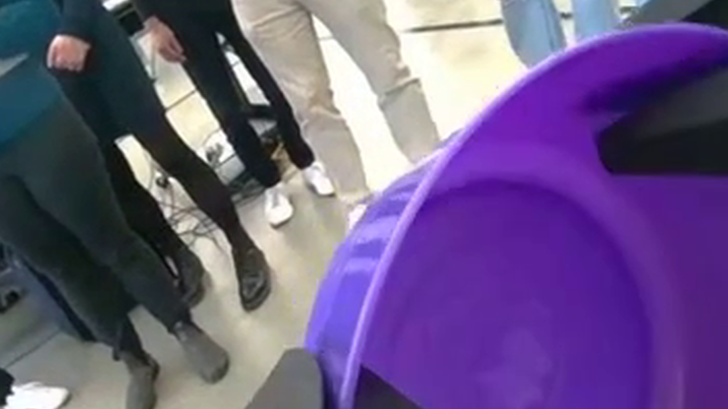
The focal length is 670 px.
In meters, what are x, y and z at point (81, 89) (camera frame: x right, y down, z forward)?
(-0.882, -0.361, 2.033)

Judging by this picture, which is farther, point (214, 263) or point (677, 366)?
point (214, 263)

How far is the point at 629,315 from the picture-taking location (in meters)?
0.156

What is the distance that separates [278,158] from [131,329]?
1.238 m

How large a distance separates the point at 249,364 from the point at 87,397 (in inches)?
25.56

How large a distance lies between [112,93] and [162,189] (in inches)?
29.60

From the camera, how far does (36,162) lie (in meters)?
1.686

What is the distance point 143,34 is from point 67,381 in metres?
1.359

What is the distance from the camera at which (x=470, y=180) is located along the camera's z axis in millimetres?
139

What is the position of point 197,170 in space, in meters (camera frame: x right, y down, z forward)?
(-0.596, -0.122, 2.354)

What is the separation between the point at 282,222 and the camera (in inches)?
108.50

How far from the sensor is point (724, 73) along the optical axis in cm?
12.3

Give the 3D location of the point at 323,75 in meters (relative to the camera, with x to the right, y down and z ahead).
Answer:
(-0.134, -0.401, 2.144)

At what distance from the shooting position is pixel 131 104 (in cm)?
214.2

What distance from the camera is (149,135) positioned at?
2214 mm

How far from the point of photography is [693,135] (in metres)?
0.126

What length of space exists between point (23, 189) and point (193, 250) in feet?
3.641

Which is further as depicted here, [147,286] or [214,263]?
[214,263]

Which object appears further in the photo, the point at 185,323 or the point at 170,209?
the point at 170,209

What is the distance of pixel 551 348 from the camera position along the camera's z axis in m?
0.149

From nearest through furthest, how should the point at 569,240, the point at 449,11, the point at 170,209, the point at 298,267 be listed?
the point at 569,240
the point at 298,267
the point at 170,209
the point at 449,11

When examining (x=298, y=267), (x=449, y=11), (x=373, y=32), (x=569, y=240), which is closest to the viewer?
(x=569, y=240)

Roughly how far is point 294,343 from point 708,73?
6.483 ft
